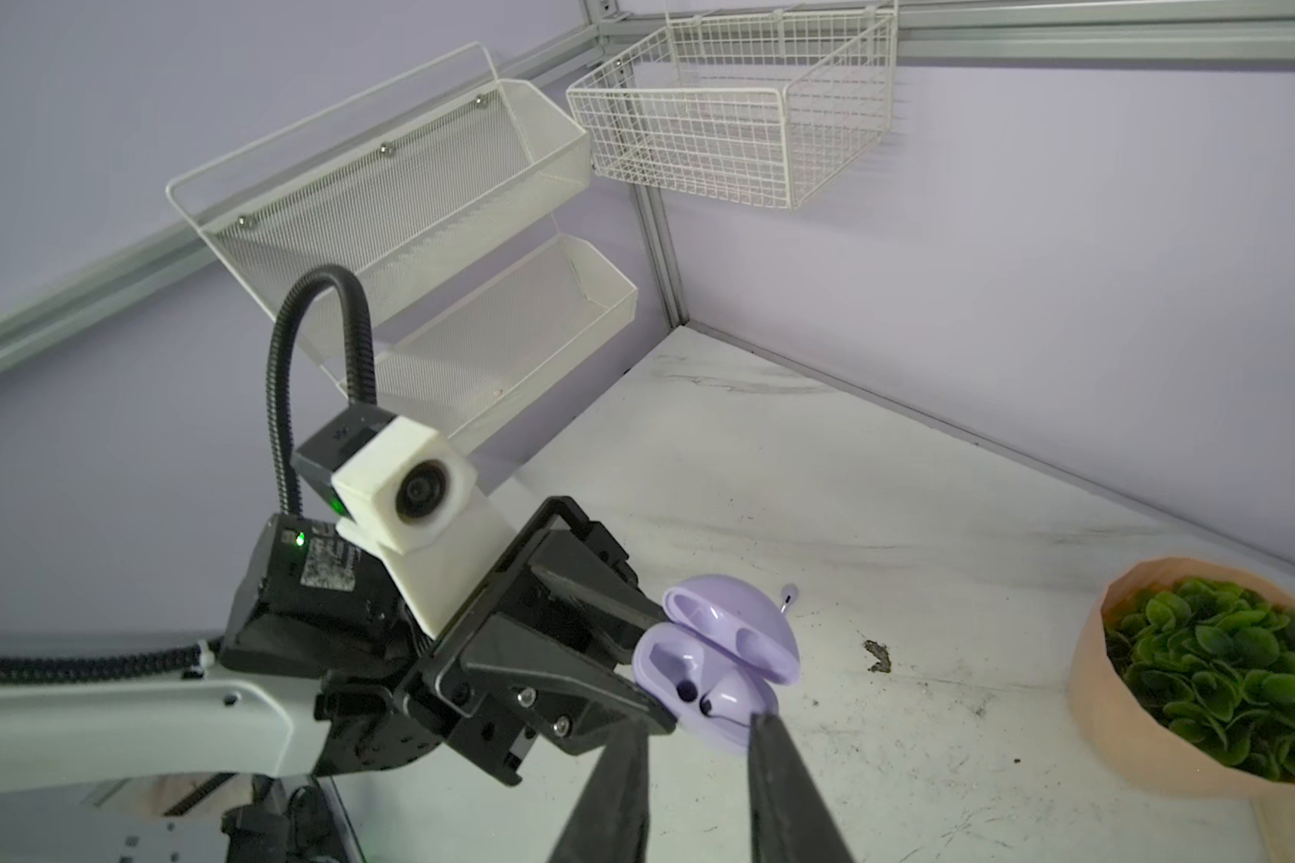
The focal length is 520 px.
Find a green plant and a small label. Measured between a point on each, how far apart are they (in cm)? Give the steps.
Green plant: at (1226, 664), depth ≈ 32.4 cm
Small label: at (328, 571), depth ≈ 23.2 cm
Gap across the image ≈ 50.4 cm
Depth gap = 32.4 - 23.2 = 9.2 cm
Total distance = √(gap across the image² + depth gap²) = √(50.4² + 9.2²) = 51.2 cm
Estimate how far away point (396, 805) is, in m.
0.50
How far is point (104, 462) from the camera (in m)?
0.48
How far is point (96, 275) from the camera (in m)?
0.42
